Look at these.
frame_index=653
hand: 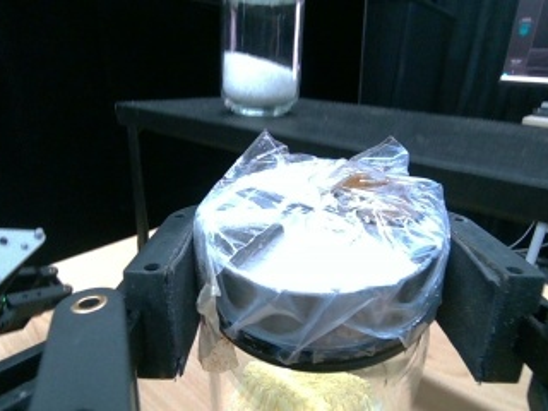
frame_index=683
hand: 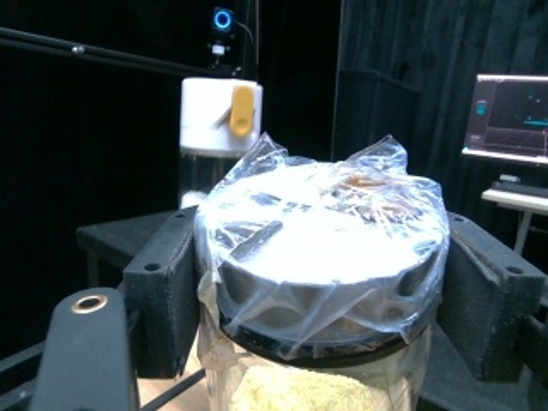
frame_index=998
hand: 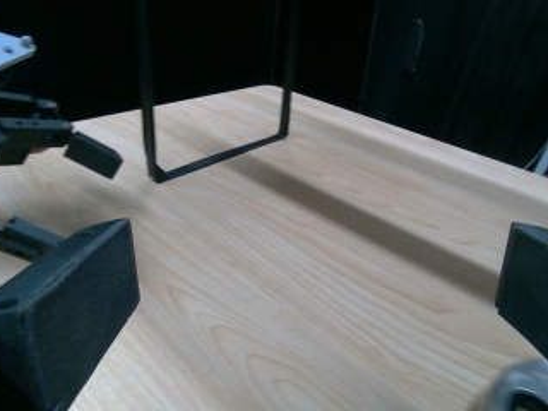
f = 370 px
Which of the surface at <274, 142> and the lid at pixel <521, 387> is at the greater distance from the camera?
the surface at <274, 142>
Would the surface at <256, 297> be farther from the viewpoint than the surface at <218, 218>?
no
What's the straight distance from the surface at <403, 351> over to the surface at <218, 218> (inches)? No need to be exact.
approx. 7 in
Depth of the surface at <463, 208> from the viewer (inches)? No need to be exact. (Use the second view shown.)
approx. 76 in
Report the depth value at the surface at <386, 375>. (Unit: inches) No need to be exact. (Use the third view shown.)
approx. 8 in
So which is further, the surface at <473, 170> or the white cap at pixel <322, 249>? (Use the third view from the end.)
the surface at <473, 170>
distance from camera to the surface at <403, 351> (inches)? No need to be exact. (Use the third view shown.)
approx. 9 in
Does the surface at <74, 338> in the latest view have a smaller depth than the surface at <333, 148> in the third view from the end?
yes
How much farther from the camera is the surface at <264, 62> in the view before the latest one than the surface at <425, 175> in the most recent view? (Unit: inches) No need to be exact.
43 in
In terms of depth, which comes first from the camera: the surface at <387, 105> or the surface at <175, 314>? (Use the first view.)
the surface at <175, 314>
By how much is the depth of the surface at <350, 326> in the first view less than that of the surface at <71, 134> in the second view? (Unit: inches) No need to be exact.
40 in
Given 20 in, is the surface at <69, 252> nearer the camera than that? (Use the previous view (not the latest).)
no
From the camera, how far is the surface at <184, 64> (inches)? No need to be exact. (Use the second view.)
approx. 53 in
